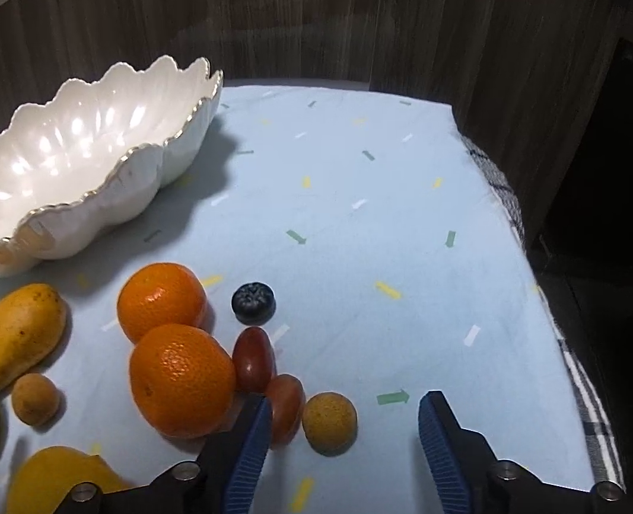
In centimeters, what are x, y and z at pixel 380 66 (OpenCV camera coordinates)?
(9.9, -32.3, 54.8)

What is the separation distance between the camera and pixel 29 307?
0.15 metres

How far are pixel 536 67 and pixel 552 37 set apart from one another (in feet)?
0.23

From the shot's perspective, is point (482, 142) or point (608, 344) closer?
point (608, 344)

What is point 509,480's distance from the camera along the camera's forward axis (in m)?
0.06

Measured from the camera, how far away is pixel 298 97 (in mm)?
382

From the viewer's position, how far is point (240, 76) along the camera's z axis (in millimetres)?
581

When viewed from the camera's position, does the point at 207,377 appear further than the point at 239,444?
Yes

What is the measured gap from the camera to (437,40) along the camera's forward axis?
19.58 inches

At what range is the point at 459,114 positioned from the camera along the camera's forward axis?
586mm

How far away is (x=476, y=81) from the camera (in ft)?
1.76

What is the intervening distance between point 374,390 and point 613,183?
1.857ft

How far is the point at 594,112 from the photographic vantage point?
1.541 ft

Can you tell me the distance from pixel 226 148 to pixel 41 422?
0.25 metres

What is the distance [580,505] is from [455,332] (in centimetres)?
12.1

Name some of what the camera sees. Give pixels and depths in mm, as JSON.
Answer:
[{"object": "pale blue cloth", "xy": [369, 205], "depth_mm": 243}]

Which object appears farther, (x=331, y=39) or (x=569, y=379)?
(x=331, y=39)

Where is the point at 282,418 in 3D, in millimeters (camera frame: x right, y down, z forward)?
(-14, 63, 133)
